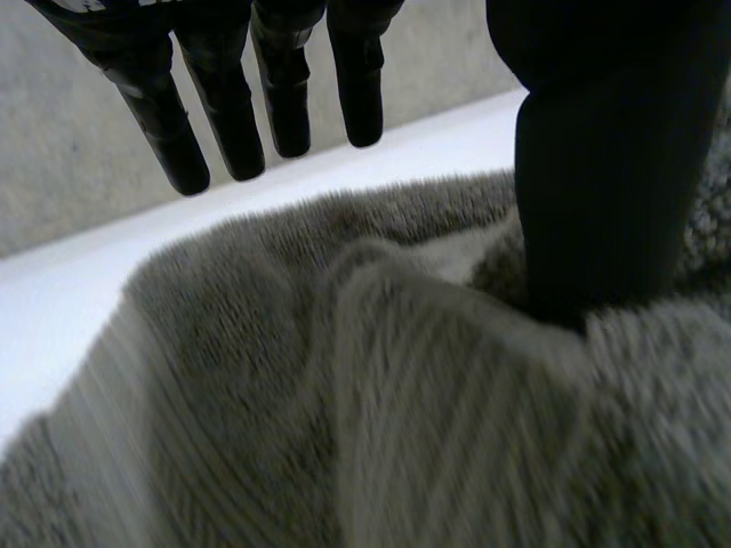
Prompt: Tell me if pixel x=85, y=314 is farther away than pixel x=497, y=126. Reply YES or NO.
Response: NO

